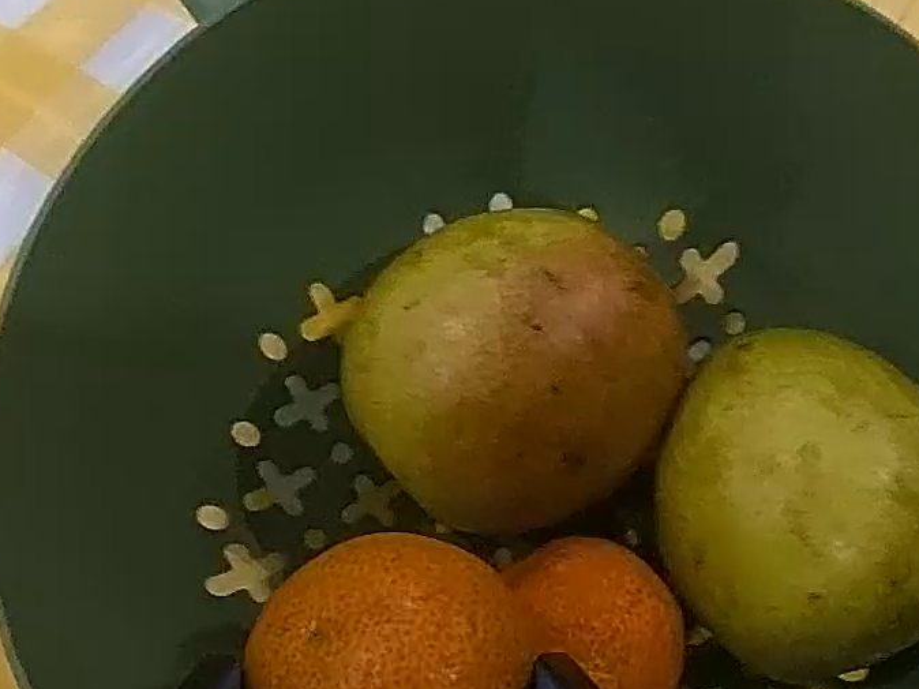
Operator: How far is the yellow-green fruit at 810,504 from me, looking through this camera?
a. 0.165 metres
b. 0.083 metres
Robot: a
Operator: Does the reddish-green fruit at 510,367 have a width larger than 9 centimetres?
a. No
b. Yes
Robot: a
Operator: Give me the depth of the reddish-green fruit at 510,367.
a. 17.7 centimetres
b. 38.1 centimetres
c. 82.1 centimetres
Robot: a
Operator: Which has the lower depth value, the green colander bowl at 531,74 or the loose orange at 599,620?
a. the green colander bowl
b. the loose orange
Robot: b
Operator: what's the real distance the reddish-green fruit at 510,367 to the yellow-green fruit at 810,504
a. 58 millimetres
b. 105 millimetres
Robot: a
